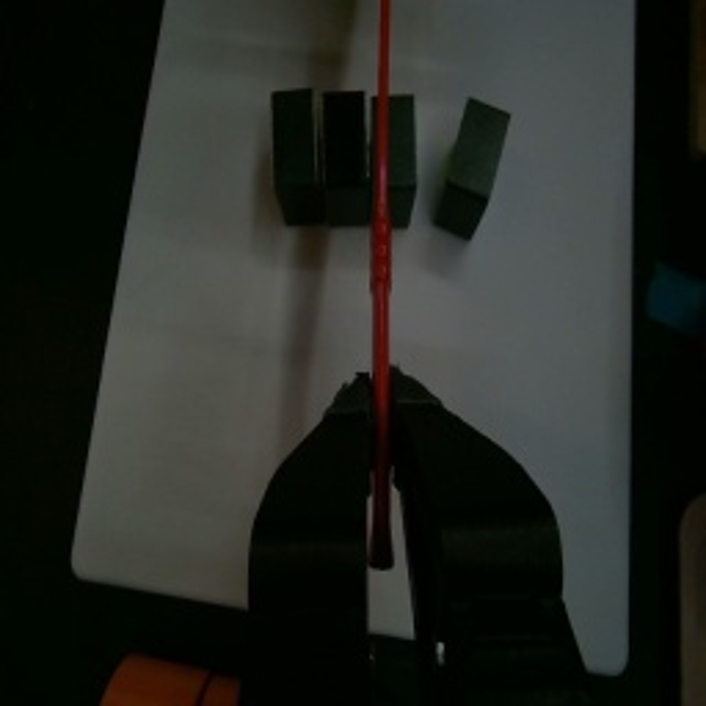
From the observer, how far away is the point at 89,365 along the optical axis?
0.695 feet

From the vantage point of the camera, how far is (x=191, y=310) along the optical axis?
0.708 ft

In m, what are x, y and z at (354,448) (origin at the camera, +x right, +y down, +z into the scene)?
(0.000, 0.016, 0.096)

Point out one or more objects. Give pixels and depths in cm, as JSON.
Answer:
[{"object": "dark sushi", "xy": [337, 153], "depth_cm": 18.9}]

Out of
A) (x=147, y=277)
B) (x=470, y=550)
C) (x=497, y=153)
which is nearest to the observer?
(x=470, y=550)

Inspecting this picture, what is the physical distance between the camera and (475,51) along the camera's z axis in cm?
23.9

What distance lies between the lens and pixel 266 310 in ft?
0.71

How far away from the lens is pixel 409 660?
19.1 cm

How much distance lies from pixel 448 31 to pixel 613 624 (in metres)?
0.24

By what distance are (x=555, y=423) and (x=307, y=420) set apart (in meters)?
0.12

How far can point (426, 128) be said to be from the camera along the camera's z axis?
231 millimetres

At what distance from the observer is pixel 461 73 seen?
0.776 ft

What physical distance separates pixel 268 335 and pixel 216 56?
0.12m

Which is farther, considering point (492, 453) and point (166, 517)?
point (166, 517)

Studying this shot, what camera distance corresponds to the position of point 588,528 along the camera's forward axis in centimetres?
19.8

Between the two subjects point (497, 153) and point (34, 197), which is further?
point (34, 197)

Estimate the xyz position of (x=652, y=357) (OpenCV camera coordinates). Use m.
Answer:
(0.148, 0.001, 0.212)

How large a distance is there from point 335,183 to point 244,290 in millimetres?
64
